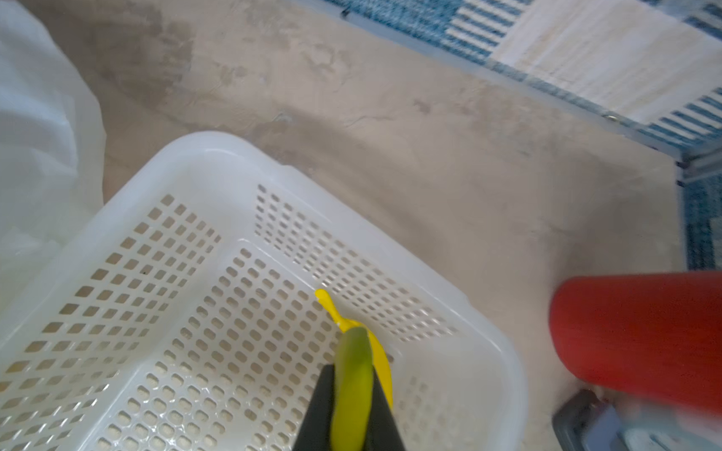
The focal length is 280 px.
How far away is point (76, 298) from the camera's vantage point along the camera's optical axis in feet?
0.484

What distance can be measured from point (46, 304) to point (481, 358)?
0.811 ft

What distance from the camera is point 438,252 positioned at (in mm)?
305

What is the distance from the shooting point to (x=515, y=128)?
36.7 centimetres

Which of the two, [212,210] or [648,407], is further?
[648,407]

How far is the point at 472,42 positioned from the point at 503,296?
1.000ft

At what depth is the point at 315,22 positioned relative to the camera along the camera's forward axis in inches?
13.23

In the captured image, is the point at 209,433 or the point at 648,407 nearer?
the point at 209,433

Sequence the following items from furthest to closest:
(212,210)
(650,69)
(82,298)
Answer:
1. (650,69)
2. (212,210)
3. (82,298)

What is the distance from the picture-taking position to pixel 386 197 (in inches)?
12.05

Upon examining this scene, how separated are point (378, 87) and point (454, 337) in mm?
265

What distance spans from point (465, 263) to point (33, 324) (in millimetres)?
325

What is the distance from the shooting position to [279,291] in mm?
259

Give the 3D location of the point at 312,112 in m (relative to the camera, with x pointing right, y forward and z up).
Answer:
(-0.054, 0.309, 0.116)

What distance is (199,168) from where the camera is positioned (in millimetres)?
179

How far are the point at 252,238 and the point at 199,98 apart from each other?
0.497 feet

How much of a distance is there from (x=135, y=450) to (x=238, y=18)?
39.6 cm

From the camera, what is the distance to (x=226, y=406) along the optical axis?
0.227 metres

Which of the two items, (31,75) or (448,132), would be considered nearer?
(31,75)

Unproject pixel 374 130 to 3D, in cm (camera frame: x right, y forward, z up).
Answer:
(1.4, 32.1, 10.0)

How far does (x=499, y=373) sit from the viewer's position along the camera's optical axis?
18.3cm

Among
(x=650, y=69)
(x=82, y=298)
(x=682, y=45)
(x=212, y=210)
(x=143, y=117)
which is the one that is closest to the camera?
(x=82, y=298)

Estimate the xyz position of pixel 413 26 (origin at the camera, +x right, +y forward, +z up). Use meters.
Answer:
(0.068, 0.379, 0.246)
